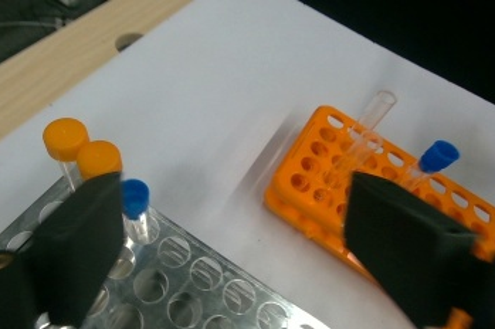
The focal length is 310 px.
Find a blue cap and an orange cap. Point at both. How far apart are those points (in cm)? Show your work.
Blue cap: pixel (441, 153), depth ≈ 19.2 cm
Orange cap: pixel (65, 134), depth ≈ 15.0 cm
Difference in the image plane ≈ 21.7 cm
Depth difference = 19.2 - 15.0 = 4.2 cm
Total distance = sqrt(difference in the image plane^2 + depth difference^2) = sqrt(21.7^2 + 4.2^2) = 22.1 cm
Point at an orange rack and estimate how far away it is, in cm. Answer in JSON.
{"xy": [314, 214], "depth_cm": 25.2}
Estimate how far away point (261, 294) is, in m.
0.18
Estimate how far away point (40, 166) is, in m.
0.27
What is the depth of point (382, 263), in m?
0.08
